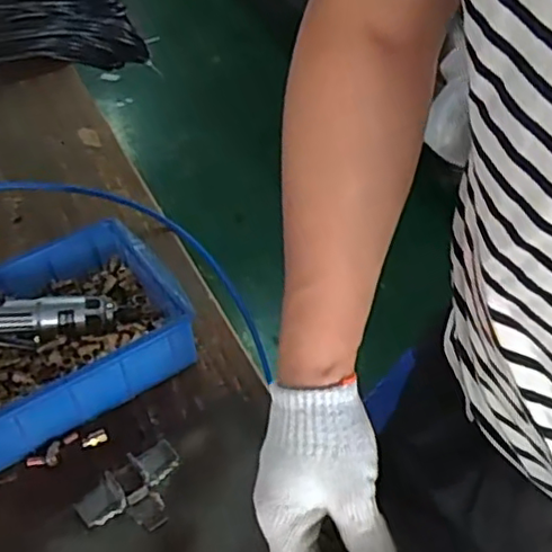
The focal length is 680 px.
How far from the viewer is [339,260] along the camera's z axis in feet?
1.421

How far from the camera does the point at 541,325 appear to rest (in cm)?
30.9

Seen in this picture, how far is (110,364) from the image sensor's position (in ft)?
2.147

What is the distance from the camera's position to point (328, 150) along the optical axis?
16.62 inches

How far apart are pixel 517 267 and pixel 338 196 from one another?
5.98 inches

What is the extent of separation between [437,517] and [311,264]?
13.54 inches

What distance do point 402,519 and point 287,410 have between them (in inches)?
11.36

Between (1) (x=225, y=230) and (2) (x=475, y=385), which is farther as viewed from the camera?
(1) (x=225, y=230)

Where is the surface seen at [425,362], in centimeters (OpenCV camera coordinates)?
(15.0, 8.7, 67.5)

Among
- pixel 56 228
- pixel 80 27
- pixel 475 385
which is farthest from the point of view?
pixel 80 27

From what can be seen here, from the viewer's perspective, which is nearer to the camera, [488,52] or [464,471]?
[488,52]

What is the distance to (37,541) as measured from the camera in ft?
1.978

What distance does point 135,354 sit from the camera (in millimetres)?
667

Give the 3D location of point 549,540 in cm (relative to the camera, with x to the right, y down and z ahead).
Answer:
(19.7, 19.0, 47.6)

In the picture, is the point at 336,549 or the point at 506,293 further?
the point at 336,549

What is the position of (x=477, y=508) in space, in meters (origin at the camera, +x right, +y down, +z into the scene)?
(0.165, 0.191, 0.544)

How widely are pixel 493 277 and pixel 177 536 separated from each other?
407 millimetres

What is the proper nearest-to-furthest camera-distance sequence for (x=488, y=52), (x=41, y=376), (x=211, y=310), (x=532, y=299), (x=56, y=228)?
(x=488, y=52) < (x=532, y=299) < (x=41, y=376) < (x=211, y=310) < (x=56, y=228)

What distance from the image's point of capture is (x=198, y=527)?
59.8 cm

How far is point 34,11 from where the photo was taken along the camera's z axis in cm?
128.7

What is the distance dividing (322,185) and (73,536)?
39.7cm

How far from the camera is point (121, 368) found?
0.666 m

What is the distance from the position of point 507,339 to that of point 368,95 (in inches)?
6.89
